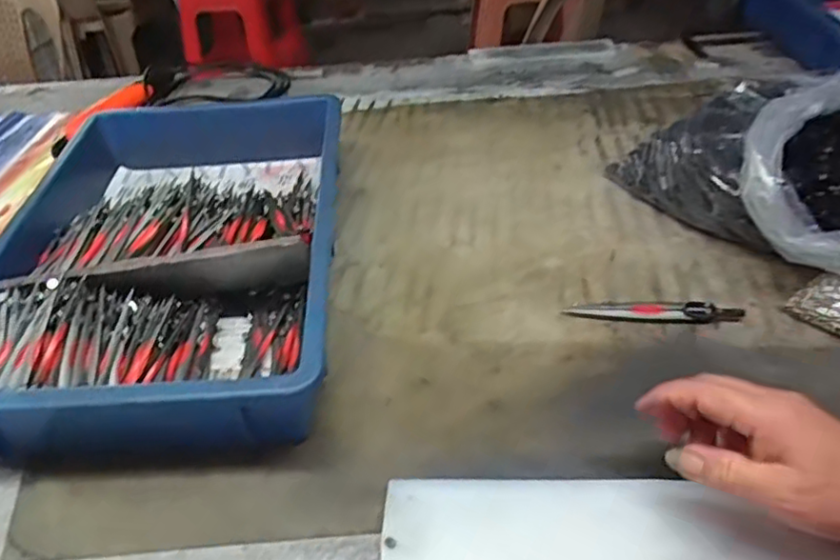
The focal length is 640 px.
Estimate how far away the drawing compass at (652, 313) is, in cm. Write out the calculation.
Endpoints: (560, 312), (745, 312)
Actual span ≈ 14.6 cm
Span in the image = 745 − 560 = 185 px
Depth = focal length × actual span ÷ span in the image = 640 × 14.6 ÷ 185 = 50.5 cm
